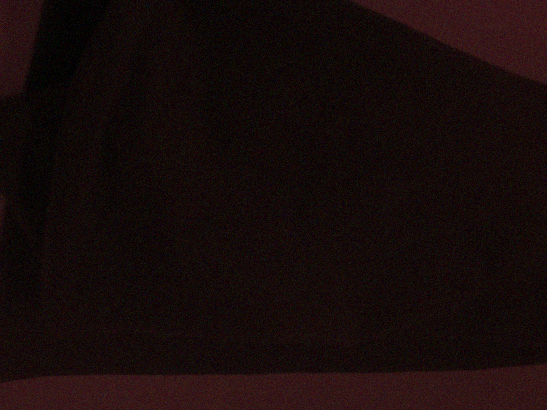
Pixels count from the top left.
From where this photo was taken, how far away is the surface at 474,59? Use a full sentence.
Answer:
The range from the camera to the surface at 474,59 is 269 mm.
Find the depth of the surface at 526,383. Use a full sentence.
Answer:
The camera sees the surface at 526,383 at a depth of 498 mm.
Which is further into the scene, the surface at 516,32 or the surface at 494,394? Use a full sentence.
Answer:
Of the surface at 516,32 and the surface at 494,394, the one farther from the camera is the surface at 494,394.
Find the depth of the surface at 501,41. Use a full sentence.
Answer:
The camera sees the surface at 501,41 at a depth of 267 mm.
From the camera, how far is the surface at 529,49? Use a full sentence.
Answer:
The range from the camera to the surface at 529,49 is 274 mm.
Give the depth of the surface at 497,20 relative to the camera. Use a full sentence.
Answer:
The depth of the surface at 497,20 is 259 mm.
